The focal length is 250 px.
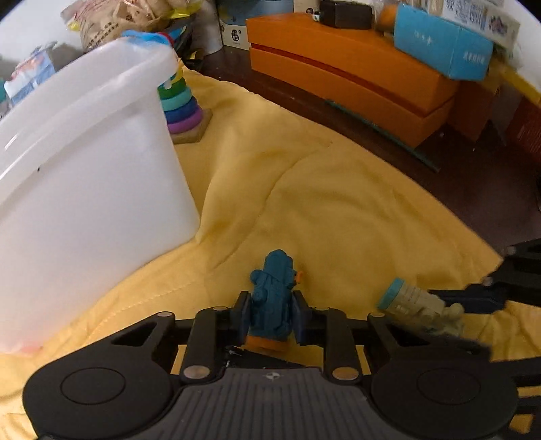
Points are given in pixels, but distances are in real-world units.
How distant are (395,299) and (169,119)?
0.891ft

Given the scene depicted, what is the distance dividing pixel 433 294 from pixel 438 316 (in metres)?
0.017

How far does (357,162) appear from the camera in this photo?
212mm

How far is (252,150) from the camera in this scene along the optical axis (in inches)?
8.56

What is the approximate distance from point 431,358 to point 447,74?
0.253 meters

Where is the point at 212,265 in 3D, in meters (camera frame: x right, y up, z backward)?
(-0.040, -0.018, -0.175)

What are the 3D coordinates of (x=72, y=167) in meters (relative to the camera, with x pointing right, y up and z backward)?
(-0.089, 0.033, -0.085)

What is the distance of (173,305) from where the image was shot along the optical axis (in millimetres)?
163

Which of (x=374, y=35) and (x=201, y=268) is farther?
(x=374, y=35)

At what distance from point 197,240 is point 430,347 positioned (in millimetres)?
164

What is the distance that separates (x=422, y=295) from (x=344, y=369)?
0.099 metres

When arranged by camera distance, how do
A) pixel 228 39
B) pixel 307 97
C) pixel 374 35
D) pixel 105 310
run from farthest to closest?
pixel 228 39, pixel 307 97, pixel 374 35, pixel 105 310

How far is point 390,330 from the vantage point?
0.274ft

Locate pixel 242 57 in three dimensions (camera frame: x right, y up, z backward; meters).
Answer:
(-0.056, 0.379, -0.421)

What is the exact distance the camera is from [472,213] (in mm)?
198

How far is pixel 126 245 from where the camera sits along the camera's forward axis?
0.487ft

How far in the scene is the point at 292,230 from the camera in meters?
0.183

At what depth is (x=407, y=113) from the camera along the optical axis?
8.69 inches

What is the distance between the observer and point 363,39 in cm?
20.9

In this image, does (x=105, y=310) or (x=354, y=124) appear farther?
(x=354, y=124)

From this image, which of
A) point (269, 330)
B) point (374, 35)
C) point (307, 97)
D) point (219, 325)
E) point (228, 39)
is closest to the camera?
point (219, 325)

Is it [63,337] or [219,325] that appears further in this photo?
[63,337]

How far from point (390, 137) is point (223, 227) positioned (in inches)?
8.56
